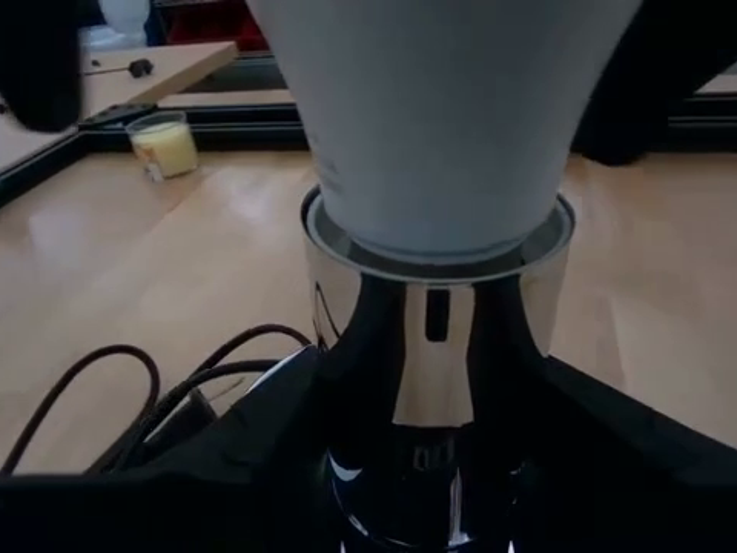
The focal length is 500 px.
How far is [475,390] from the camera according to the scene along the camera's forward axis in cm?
7.8

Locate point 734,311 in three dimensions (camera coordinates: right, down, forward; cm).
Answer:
(17.3, 1.6, 22.9)

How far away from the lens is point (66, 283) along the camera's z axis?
0.32m

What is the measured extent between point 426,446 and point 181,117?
437 mm

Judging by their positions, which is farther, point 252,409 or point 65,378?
point 65,378

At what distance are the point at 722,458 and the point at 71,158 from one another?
0.56 m

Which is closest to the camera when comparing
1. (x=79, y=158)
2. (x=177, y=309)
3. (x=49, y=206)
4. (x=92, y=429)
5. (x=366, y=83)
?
(x=366, y=83)

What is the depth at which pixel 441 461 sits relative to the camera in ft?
0.27

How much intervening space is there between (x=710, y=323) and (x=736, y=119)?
0.21 meters

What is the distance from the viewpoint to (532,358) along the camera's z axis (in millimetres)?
80

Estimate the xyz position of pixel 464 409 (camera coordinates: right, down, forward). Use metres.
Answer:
(0.015, 0.021, 0.079)

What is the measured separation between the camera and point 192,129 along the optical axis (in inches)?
18.39

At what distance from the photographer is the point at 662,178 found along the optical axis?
332mm

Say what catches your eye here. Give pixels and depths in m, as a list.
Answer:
- lightbulb (436, 106): 0.052 m
- shiny silver socket (436, 338): 0.071 m

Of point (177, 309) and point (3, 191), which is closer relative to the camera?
point (177, 309)

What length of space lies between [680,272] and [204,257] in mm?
277

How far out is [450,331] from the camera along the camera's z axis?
0.07 m

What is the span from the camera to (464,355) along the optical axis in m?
0.07
